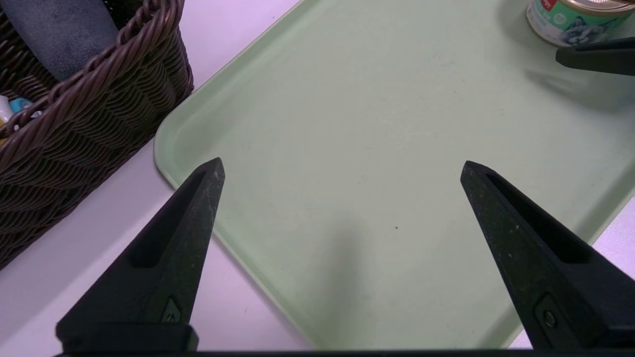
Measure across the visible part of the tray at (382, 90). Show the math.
Real size ≈ 27.4 cm
Opposite edges: (266, 292), (550, 45)
Apparent size = √((550 - 266)² + (292 - 45)²) = 376 px
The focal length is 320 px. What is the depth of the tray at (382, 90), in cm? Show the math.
Depth = focal length × real size / apparent size = 320 × 27.4 / 376 = 23.3 cm
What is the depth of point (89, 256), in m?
0.237
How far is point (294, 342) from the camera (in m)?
0.201
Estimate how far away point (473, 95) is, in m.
0.234
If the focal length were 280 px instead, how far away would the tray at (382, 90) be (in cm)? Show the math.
Depth = focal length × real size / apparent size = 280 × 27.4 / 376 = 20.4 cm
